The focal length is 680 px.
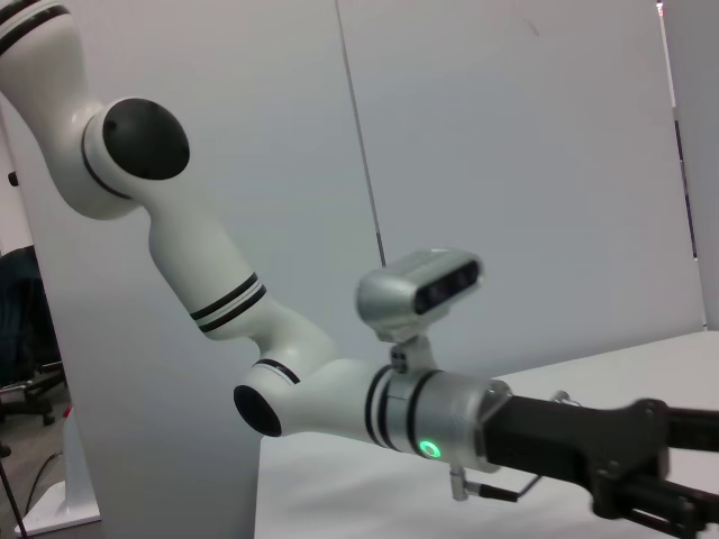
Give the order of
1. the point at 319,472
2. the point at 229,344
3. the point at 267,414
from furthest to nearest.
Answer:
1. the point at 229,344
2. the point at 319,472
3. the point at 267,414

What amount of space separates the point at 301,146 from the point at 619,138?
43.4 cm

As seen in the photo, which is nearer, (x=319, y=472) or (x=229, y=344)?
(x=319, y=472)

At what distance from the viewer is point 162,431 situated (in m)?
0.878

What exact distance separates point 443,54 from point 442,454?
59.1cm

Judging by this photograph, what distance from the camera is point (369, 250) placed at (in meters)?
0.915

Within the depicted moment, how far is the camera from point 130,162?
0.506m

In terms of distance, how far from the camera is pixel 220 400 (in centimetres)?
88.3

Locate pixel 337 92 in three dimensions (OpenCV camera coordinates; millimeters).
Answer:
(-38, -231, 881)

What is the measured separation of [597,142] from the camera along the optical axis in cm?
93.6

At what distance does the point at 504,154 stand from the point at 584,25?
198 mm

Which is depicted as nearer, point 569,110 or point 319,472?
point 319,472

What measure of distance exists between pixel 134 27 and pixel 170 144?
0.398m

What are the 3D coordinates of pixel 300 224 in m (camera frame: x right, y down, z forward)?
(-0.088, -0.062, 0.897)

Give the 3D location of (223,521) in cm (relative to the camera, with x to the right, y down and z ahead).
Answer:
(-19.0, 33.0, 90.2)

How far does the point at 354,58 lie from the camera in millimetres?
878

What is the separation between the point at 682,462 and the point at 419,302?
313 millimetres

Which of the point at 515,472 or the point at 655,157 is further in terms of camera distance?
the point at 655,157

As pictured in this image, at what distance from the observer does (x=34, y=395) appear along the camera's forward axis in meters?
3.495

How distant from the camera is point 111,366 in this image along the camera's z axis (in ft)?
2.820

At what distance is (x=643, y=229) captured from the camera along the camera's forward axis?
3.148ft

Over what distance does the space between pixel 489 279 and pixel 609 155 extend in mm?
235

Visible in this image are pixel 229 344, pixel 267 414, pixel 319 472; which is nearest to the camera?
pixel 267 414
